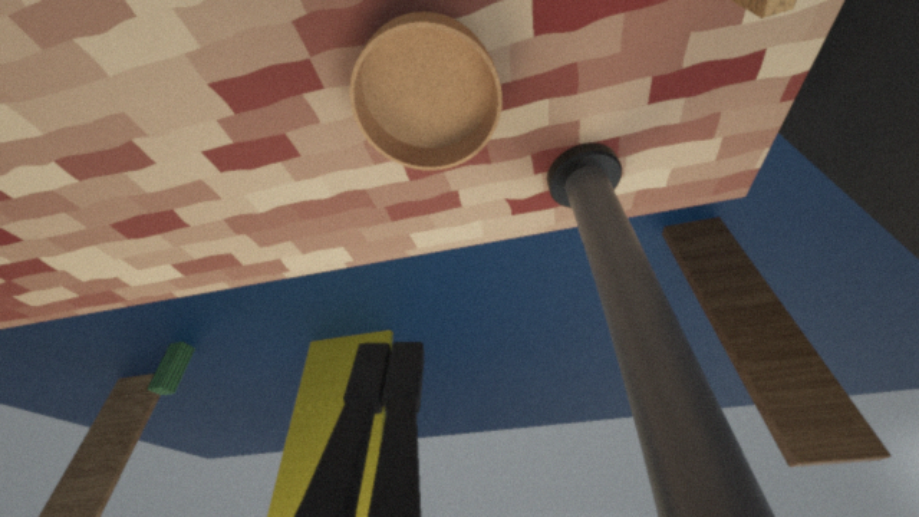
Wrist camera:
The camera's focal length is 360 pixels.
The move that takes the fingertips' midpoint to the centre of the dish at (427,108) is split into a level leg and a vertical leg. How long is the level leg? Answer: ~7.2 centimetres
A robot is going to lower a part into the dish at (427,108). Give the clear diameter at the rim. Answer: ~13.9 centimetres
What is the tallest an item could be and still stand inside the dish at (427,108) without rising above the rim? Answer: ~3.4 centimetres
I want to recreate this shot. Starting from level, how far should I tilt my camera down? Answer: ~40 deg
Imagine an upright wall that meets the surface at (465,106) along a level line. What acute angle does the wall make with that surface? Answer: ~90 deg
